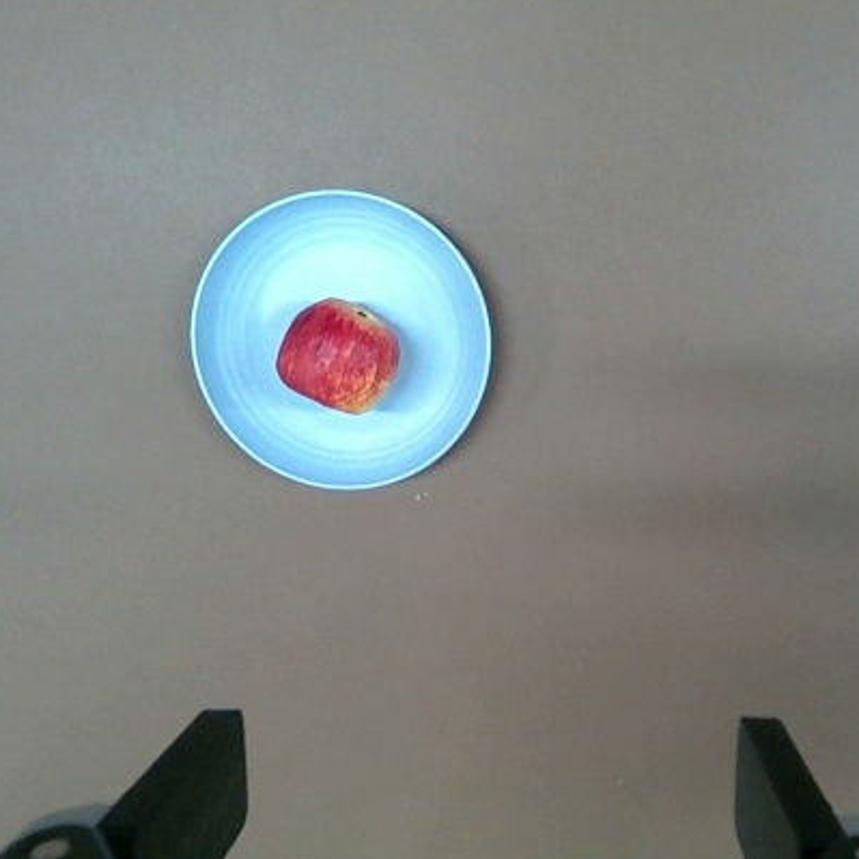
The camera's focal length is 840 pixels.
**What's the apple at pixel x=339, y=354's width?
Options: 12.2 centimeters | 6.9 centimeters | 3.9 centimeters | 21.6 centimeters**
6.9 centimeters

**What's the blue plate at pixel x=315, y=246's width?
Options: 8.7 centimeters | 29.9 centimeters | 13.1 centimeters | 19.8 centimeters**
19.8 centimeters

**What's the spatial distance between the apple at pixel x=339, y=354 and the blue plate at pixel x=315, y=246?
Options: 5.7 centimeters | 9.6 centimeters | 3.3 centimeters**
9.6 centimeters

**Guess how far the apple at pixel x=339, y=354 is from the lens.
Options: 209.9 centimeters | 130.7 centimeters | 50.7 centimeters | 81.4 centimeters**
50.7 centimeters

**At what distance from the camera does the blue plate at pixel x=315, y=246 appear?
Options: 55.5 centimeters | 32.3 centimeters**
55.5 centimeters

